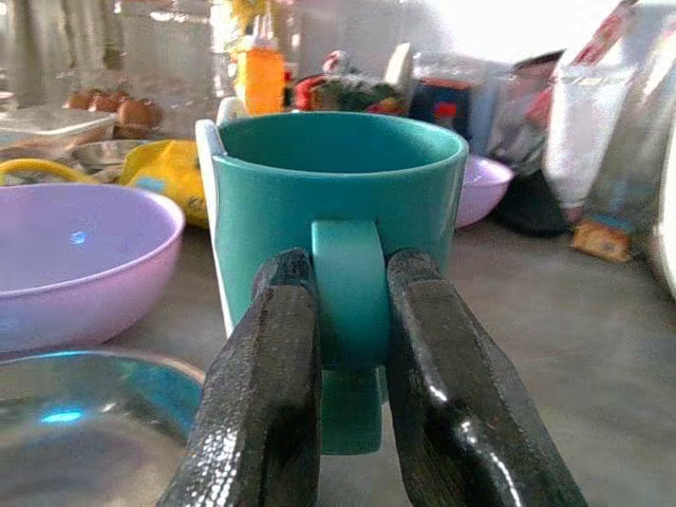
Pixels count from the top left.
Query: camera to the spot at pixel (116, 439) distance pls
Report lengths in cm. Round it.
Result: Estimated at 17 centimeters.
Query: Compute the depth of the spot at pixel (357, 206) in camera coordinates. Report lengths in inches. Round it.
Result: 4 inches, roughly.
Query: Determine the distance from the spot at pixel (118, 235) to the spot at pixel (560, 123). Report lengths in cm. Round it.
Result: Around 43 centimeters, point to point.
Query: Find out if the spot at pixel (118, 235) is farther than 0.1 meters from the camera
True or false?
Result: true
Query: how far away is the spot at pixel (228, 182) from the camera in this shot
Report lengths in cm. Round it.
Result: About 11 centimeters.
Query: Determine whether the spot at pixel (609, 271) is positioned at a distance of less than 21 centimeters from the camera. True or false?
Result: false
